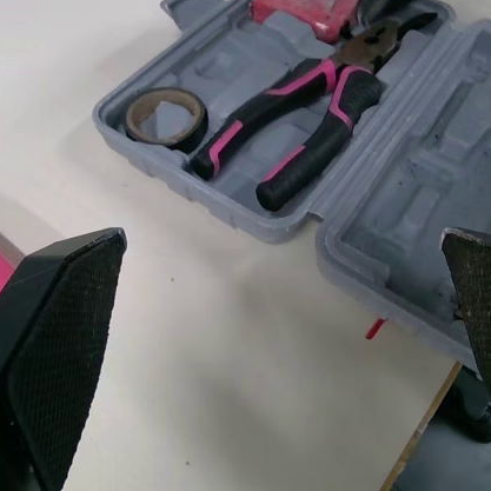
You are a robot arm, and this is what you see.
**Question:** Between the tape roll at (187,140) and the pink bit strip at (326,67), what's the distance?
A. 39 mm
B. 86 mm
C. 18 mm
**Answer:** B

**Question:** Does the tape roll at (187,140) stretch wider than 70 mm?
A. Yes
B. No
**Answer:** B

